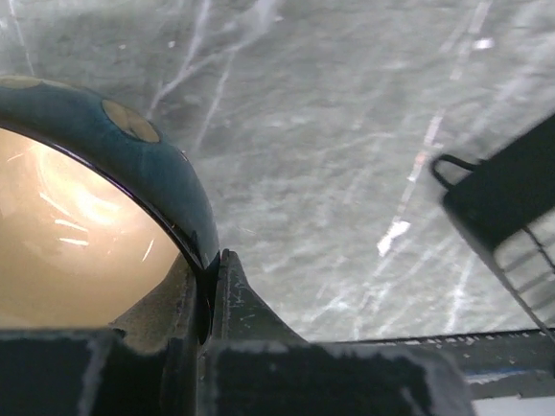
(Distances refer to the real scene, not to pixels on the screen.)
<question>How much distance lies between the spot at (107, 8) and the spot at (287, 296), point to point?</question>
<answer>It's about 22.9 cm.</answer>
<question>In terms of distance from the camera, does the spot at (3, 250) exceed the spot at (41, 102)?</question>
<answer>yep</answer>
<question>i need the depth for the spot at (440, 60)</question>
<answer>I'd estimate 23.3 cm.</answer>
